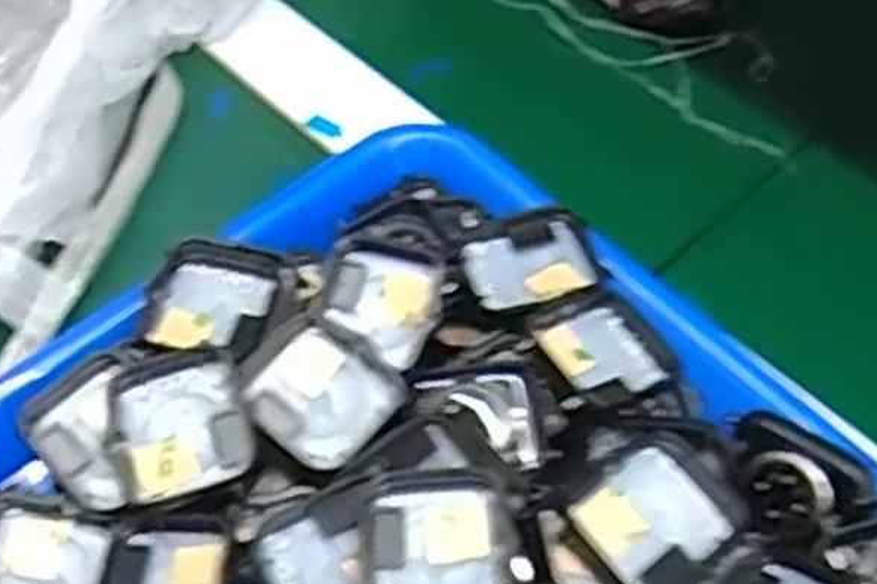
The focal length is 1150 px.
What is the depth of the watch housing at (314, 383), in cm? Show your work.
Edge pixels: (265, 340), (371, 439)
Real span ≈ 4.2 cm
Span in the image = √((371 - 265)² + (439 - 340)²) = 145 px
Depth = focal length × real span / span in the image = 1150 × 4.2 / 145 = 33.3 cm
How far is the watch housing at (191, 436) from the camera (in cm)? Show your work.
Edge pixels: (108, 450), (245, 407)
Real span ≈ 4.0 cm
Span in the image = √((245 - 108)² + (450 - 407)²) = 144 px
Depth = focal length × real span / span in the image = 1150 × 4.0 / 144 = 31.9 cm
